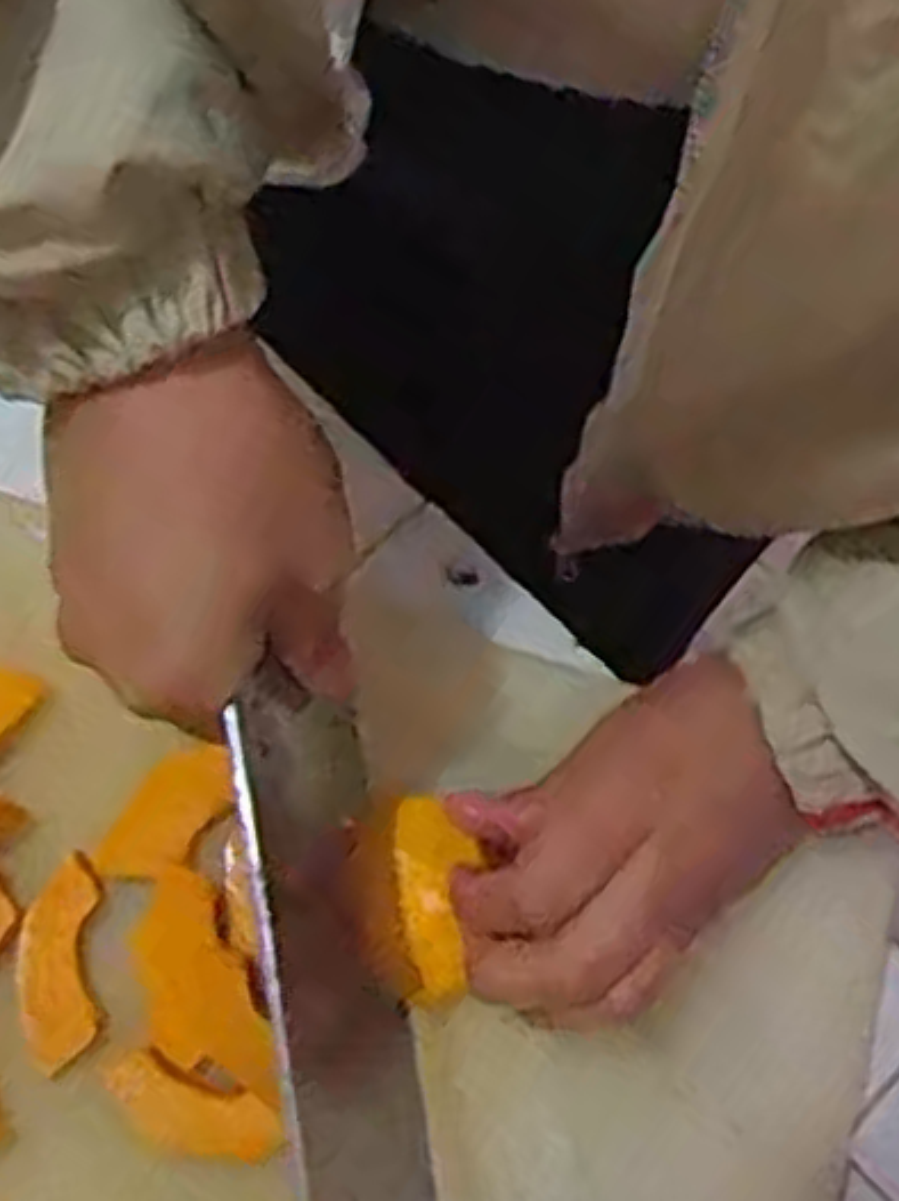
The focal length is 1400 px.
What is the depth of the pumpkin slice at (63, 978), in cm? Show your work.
Edge pixels: (64, 859), (61, 1073)
Real size ≈ 6.4 cm
Size in the image = √((64 − 61)² + (1073 − 859)²) = 214 px
Distance = focal length × real size / size in the image = 1400 × 6.4 / 214 = 41.9 cm
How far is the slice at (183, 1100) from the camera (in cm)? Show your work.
Edge pixels: (107, 1076), (279, 1148)
Real size ≈ 5.5 cm
Size in the image = √((279 − 107)² + (1148 − 1076)²) = 186 px
Distance = focal length × real size / size in the image = 1400 × 5.5 / 186 = 41.4 cm
